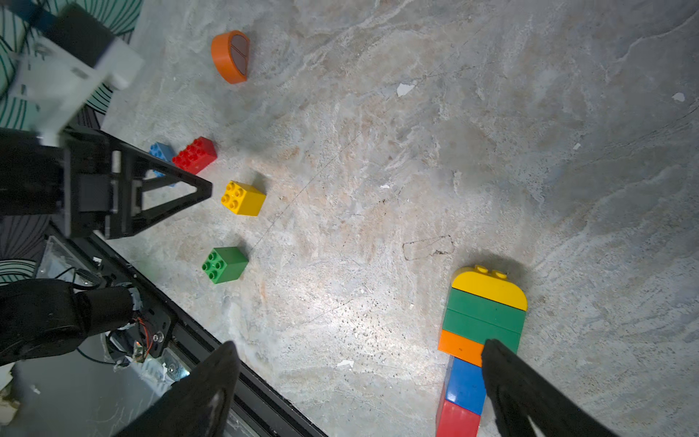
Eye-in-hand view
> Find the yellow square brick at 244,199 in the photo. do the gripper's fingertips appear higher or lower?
Lower
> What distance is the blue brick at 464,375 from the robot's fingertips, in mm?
189 millimeters
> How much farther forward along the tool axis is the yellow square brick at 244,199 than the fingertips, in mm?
229 millimeters
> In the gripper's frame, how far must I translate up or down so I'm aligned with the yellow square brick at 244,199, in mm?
Down by 36 millimeters
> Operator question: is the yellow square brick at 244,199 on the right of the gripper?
Nope
